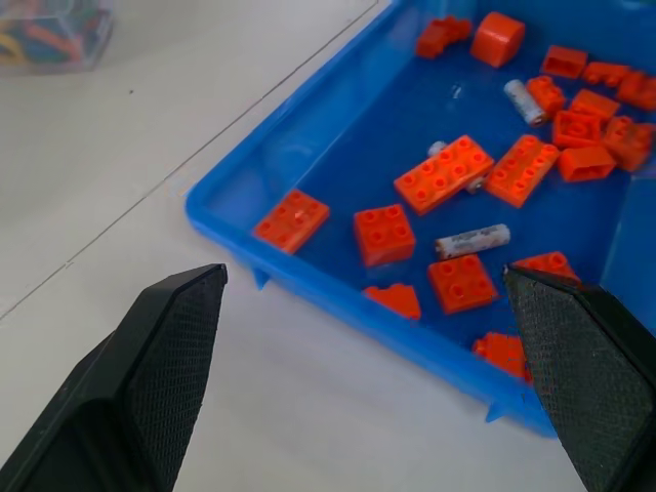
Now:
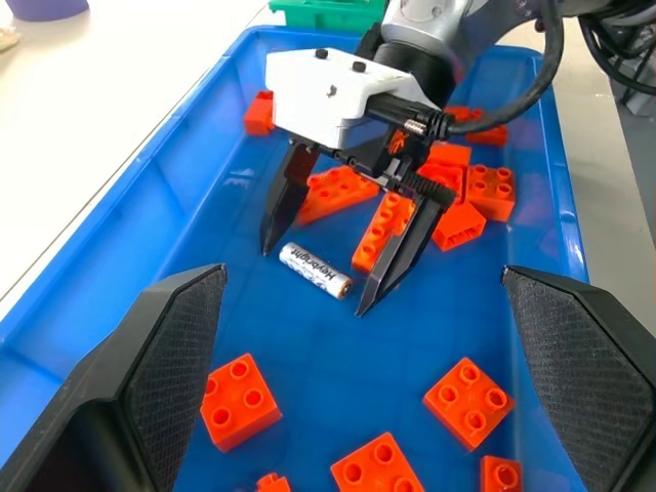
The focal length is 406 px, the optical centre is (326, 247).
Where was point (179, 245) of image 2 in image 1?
[352, 126]
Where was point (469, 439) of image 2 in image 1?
hidden
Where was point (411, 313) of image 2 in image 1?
[528, 216]
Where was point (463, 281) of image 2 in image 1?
[579, 206]
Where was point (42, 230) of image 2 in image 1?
[249, 93]
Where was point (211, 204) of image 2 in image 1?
[380, 102]
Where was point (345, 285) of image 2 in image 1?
[478, 183]
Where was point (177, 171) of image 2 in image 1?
[367, 66]
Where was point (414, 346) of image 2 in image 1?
[524, 240]
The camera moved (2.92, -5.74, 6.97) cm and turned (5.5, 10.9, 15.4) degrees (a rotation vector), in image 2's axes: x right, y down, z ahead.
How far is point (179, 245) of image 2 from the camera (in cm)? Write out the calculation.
Same point in image 1: (352, 126)
Lens distortion: small
With the camera's turn undone = (352, 126) rotated by (-5.5, -10.9, -15.4) degrees = (248, 174)
Shift in y = 174 - 245 = -71 px
Pixels from centre = 174 - 247 = -73 px
Depth = (focal length · move down - pixels from centre · move ahead) / shift = (406 · (-5.74) - (-73) · 6.97) / (-71) = (-2330.44 - (-508.81)) / (-71) = -1821.63 / (-71) = 25.7 cm
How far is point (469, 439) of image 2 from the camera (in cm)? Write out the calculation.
Same point in image 1: hidden, so can't triangulate
Estimated depth ≈ 17.1 cm
